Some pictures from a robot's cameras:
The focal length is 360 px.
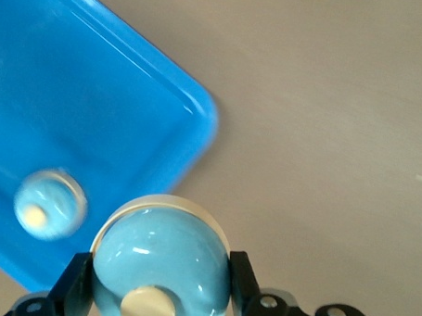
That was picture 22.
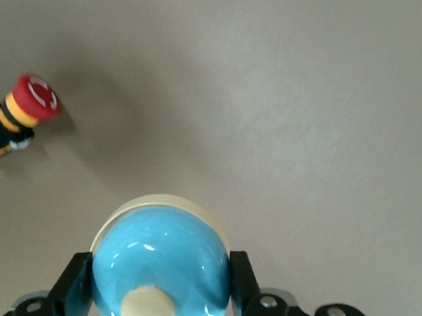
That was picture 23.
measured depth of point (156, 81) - 11.1 in
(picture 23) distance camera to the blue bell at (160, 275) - 5.1 in
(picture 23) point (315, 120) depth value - 11.6 in
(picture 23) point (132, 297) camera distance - 4.9 in
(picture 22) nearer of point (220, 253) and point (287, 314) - point (287, 314)
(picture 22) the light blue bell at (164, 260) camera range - 5.2 in
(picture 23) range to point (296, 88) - 11.3 in
